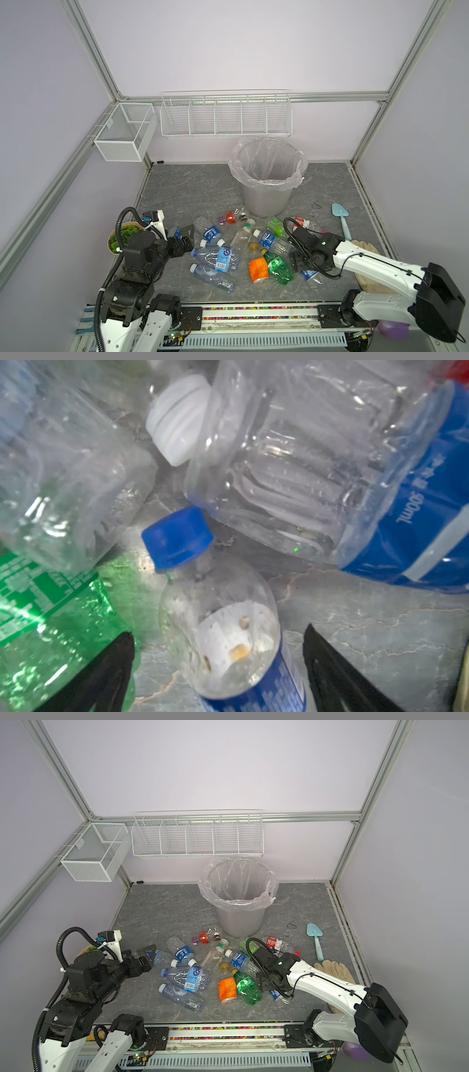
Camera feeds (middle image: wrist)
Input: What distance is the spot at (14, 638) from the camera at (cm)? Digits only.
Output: 8.7
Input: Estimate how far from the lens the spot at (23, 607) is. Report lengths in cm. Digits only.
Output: 8.3
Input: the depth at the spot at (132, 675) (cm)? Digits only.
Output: 14.9
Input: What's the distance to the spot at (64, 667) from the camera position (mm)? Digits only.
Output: 100
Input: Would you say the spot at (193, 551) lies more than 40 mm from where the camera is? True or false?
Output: true
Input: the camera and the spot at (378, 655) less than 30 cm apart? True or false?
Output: true
